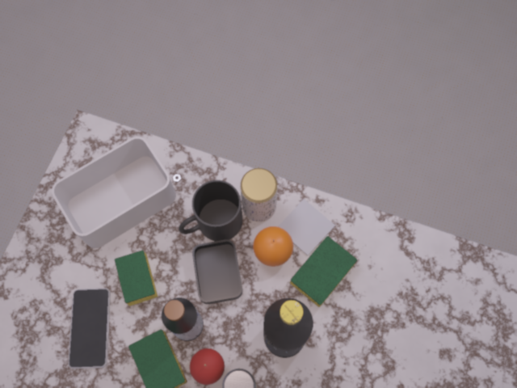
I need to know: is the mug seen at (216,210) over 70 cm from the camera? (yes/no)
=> yes
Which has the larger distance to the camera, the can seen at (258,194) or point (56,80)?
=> point (56,80)
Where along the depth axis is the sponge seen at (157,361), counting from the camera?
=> 104.8 cm
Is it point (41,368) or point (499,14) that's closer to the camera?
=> point (41,368)
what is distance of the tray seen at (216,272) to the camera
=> 113.6 cm
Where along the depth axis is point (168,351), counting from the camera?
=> 105.4 cm
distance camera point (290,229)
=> 116.0 cm
